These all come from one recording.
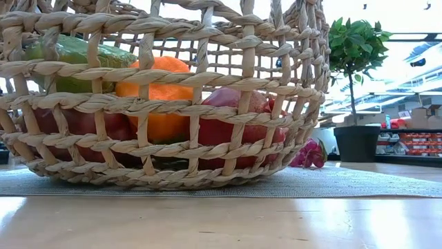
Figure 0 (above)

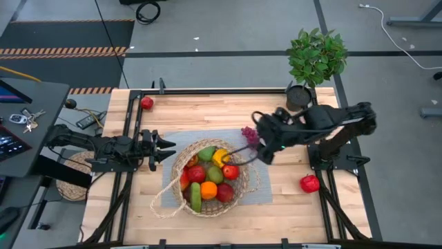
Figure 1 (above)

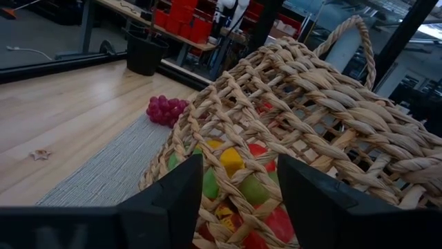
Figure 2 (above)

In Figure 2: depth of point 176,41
2.601 m
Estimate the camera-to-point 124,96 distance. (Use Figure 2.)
0.506 m
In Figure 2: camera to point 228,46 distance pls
2.750 m
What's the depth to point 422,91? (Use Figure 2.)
3.776 m
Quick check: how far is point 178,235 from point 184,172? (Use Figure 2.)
0.023 m
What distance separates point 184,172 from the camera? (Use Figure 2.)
0.083 m
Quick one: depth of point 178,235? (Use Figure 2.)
0.067 m
